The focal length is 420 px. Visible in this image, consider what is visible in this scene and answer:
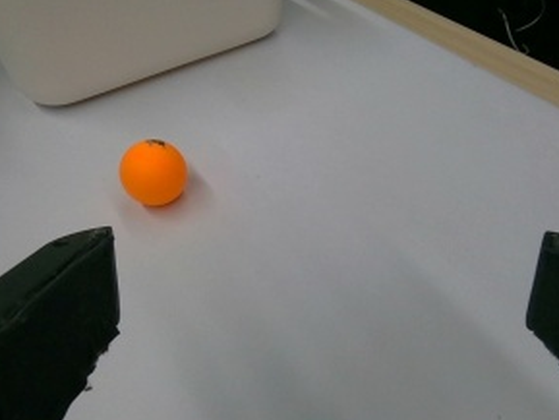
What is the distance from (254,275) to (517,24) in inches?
62.98

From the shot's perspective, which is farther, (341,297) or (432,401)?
(341,297)

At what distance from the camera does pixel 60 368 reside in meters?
0.062

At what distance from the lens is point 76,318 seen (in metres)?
0.065

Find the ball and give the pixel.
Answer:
(155, 173)

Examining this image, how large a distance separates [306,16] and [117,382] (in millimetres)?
392

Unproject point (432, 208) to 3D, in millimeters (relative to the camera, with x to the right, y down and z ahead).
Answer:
(98, -1, 269)

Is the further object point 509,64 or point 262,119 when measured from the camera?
point 509,64

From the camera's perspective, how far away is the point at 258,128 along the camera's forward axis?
12.60 inches

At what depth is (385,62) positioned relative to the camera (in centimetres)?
38.6

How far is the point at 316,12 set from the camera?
45.1cm

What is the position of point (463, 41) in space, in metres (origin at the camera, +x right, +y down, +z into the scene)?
(0.200, -0.183, 0.455)

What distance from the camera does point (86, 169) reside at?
0.289 metres

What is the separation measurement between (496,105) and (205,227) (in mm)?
257

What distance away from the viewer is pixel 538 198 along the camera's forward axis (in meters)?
0.275

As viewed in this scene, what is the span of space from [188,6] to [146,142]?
146mm

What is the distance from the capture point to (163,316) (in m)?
0.218

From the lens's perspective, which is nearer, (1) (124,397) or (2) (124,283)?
(1) (124,397)
